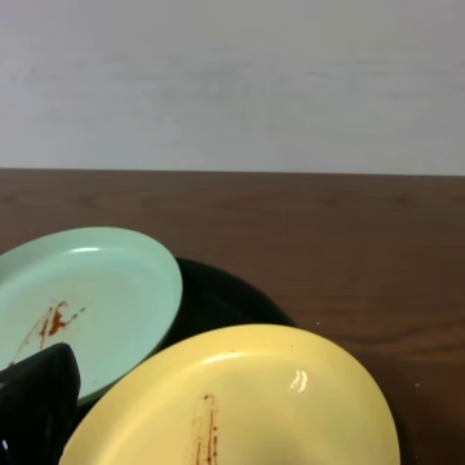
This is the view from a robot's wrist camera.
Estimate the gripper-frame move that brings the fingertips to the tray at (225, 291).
0.050 meters left / 0.133 meters down / 0.246 meters forward.

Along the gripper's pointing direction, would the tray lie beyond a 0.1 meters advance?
Yep.

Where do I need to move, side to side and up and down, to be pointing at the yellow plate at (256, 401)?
0.015 meters left / 0.140 meters down.

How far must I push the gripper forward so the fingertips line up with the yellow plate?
0.127 meters.

